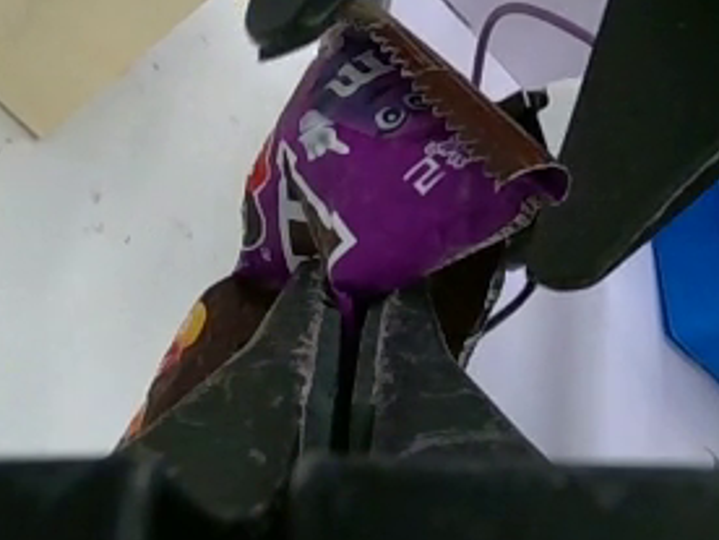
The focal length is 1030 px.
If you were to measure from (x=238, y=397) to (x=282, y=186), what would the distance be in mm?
55

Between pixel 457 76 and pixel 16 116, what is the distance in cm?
37.1

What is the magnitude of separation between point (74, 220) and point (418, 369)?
398 mm

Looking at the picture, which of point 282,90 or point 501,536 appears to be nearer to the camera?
point 501,536

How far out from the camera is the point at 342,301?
0.418ft

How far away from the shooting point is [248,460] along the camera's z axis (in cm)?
8.0

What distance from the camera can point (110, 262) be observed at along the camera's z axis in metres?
0.483

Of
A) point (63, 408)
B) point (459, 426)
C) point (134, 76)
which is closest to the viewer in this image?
point (459, 426)

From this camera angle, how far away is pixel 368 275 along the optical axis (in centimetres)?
13.0

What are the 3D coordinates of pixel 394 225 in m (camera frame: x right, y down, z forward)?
(0.005, -0.006, 0.133)

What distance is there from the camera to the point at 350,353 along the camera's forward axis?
11.3cm

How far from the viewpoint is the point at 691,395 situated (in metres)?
0.964

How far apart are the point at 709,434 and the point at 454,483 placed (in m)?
0.992

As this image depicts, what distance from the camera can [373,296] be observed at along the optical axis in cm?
12.8

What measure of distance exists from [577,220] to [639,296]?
805mm

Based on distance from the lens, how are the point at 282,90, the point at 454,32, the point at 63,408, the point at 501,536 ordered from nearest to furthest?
the point at 501,536
the point at 63,408
the point at 282,90
the point at 454,32

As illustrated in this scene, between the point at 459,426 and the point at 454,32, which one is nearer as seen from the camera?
the point at 459,426

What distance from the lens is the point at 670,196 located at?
0.544 ft

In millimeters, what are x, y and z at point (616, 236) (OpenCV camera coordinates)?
(43, -6, 169)

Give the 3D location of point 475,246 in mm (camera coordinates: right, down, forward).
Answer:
(15, -3, 129)

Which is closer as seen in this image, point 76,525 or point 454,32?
point 76,525

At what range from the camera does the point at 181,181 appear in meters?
0.538

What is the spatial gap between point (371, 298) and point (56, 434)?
0.332 m
